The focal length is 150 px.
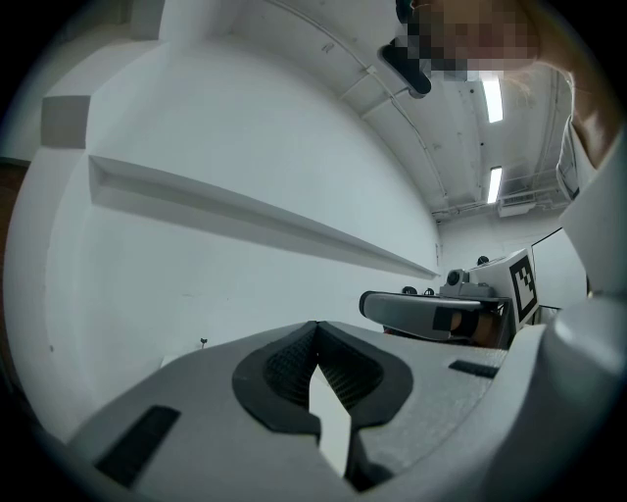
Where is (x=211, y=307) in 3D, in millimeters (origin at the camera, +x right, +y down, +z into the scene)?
(-470, 264, 565)

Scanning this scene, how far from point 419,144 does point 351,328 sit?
2.639 metres

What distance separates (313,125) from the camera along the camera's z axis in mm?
878

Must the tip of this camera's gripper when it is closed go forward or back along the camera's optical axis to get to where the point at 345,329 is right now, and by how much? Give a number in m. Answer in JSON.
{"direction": "back", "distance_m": 0.018}

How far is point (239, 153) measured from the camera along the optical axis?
0.561 metres

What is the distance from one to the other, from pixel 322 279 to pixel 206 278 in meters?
0.671

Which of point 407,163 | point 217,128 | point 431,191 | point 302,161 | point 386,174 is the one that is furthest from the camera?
point 431,191

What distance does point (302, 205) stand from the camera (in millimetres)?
744

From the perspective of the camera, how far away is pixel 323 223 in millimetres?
821

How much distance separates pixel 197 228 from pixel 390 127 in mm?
2403

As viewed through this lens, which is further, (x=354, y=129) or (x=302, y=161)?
(x=354, y=129)

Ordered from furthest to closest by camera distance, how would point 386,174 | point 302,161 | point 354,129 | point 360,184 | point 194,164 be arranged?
1. point 386,174
2. point 354,129
3. point 360,184
4. point 302,161
5. point 194,164

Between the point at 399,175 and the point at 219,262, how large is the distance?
2.352 m

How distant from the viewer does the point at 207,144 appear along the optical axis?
472 millimetres

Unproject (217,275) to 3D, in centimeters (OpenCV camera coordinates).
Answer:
(-44.5, 11.9, 60.4)

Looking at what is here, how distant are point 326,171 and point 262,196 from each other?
500 mm

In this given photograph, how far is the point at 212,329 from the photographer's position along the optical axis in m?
0.550

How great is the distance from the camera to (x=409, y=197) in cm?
201.1

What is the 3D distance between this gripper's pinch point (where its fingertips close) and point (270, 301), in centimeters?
71.1

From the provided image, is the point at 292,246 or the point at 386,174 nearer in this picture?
the point at 292,246

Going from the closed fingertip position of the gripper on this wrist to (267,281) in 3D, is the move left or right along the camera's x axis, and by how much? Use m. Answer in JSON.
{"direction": "left", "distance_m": 0.253}

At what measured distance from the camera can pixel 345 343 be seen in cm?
7.7

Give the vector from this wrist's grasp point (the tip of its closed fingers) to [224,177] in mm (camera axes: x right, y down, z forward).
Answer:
(-378, -347, 409)

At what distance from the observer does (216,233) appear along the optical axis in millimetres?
616

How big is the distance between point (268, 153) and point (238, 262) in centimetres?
56.4

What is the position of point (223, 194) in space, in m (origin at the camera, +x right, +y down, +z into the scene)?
(-0.397, -0.239, 0.565)

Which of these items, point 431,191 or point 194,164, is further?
point 431,191
